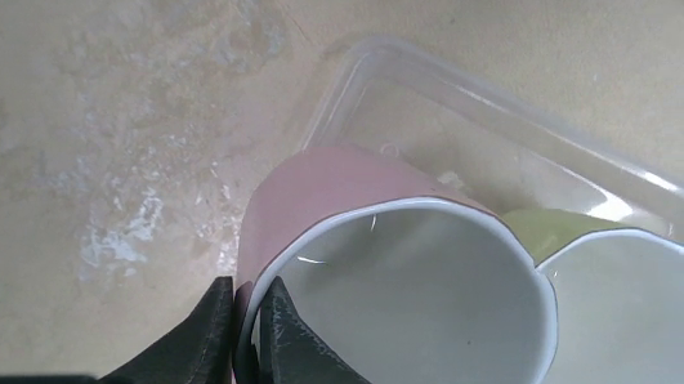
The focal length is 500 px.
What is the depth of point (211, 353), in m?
0.088
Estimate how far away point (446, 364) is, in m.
0.159
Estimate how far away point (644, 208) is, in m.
0.299
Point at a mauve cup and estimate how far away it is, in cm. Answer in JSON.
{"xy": [410, 278], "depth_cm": 18.7}
